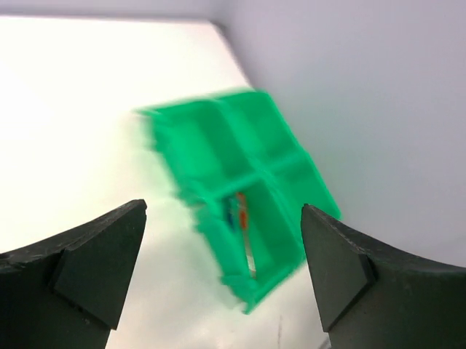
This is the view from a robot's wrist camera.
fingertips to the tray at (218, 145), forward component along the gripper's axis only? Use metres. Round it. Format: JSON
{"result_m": 0.29}
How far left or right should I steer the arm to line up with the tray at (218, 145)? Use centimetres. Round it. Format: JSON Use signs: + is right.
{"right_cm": -2}
